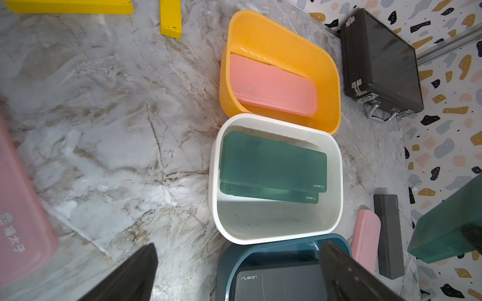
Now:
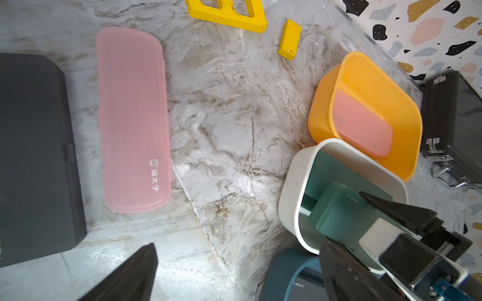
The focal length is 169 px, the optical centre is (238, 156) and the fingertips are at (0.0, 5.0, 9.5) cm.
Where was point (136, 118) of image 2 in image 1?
out of view
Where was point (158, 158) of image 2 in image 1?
[9, 211]
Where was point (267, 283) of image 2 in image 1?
[216, 290]
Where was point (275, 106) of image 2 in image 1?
[175, 96]
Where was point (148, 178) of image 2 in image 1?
[4, 240]
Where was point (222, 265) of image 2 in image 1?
[159, 293]
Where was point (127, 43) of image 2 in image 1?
out of view
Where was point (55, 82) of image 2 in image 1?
out of view
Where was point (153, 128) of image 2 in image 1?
out of view
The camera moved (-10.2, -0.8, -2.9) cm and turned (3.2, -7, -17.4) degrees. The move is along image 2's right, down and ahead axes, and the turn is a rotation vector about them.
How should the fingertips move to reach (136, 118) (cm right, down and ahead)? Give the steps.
In image 1: out of view, so can't triangulate
Depth by eye ≈ 21.3 cm
Right of the camera ≈ -12.8 cm
Down from the camera ≈ -4.4 cm
From the fingertips = (right, down, depth) - fingertips = (-12.8, -4.4, 21.3) - (0.0, 5.0, 9.5) = (-12.8, -9.4, 11.8) cm
Would closing now pinch that exact spot? no
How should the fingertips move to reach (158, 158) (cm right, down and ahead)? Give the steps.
In image 1: (9, 211)
Lens distortion: small
With the camera's turn undone = (9, 211) rotated by (-3.2, 7, 17.4) degrees = (52, 154)
Parallax in x = 52 - 158 = -106 px
Pixels from centre = 52 - 238 = -186 px
Depth = (focal length · move right - pixels from centre · move ahead) / parallax = (169 · (-10.2) - (-186) · (-2.9)) / (-106) = (-1723.8 - 539.4) / (-106) = -2263.2 / (-106) = 21.4 cm
Right of the camera = (x - centre x) · depth / focal length = (158 - 238) · 21.4 / 169 = -10.1 cm
Down from the camera = (y - centre y) · depth / focal length = (158 - 156) · 21.4 / 169 = 0.3 cm
From the fingertips = (right, down, depth) - fingertips = (-10.1, 0.3, 21.4) - (0.0, 5.0, 9.5) = (-10.1, -4.7, 11.9) cm
Would closing now pinch that exact spot? no
